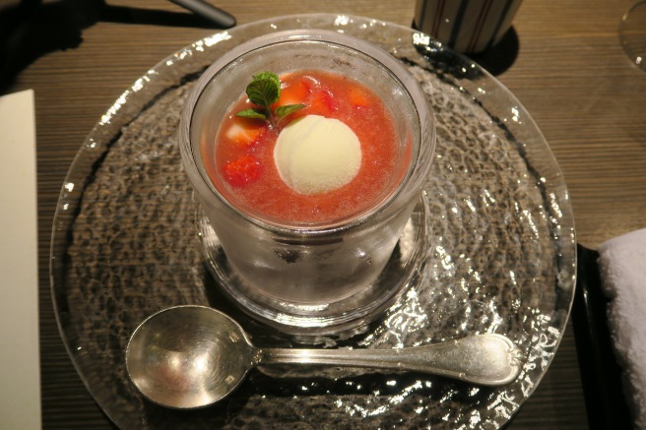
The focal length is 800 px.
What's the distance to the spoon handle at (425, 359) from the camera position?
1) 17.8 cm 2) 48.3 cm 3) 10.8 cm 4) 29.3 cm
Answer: 4
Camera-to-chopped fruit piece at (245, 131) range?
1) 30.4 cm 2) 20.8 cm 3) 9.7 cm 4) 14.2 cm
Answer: 1
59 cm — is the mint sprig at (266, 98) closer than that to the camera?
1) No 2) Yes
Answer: 2
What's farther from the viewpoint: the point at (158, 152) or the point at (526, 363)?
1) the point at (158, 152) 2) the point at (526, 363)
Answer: 1
